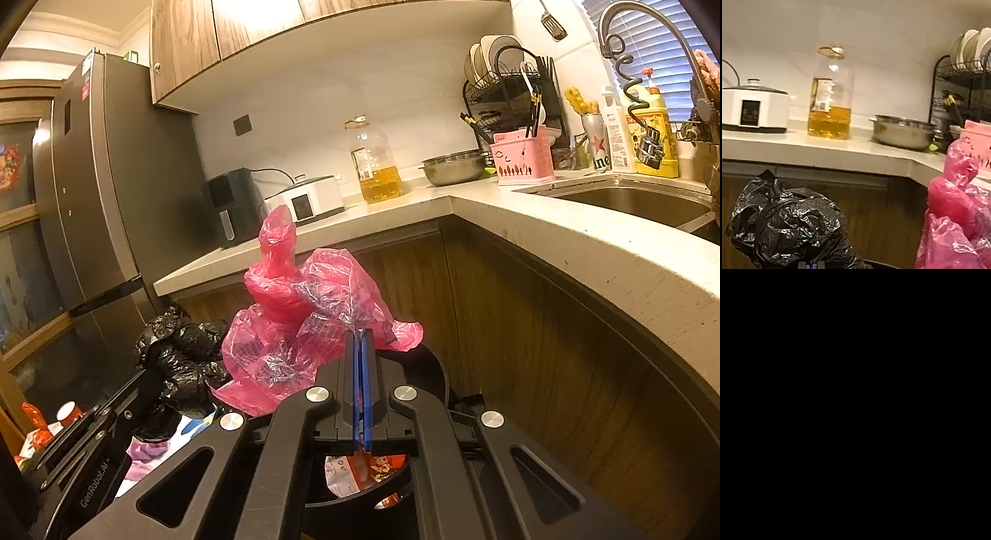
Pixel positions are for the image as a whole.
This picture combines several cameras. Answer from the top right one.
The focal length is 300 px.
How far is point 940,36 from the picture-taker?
4.617ft

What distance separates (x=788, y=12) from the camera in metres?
1.217

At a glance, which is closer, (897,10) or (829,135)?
(829,135)

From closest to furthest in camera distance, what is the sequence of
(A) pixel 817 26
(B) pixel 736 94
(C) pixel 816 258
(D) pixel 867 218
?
(C) pixel 816 258 < (D) pixel 867 218 < (B) pixel 736 94 < (A) pixel 817 26

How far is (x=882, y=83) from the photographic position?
1348 mm

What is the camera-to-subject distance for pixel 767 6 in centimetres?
119.1

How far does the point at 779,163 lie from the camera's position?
0.704 meters

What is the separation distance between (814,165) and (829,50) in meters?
0.530

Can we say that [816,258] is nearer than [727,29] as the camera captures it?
Yes

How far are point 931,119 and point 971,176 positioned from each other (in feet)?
4.158

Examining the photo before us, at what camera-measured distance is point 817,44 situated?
1.258 metres

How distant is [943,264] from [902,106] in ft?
4.171

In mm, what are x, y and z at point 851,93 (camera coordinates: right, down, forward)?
(-15, -154, 1116)

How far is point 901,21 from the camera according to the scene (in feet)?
4.439

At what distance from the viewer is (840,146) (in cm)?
78.6

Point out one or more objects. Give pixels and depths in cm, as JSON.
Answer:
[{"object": "crumpled black bag", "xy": [795, 229], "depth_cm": 12.0}]

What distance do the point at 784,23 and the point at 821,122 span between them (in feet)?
1.654

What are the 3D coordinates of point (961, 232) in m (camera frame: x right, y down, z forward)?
(0.058, 0.050, 0.149)
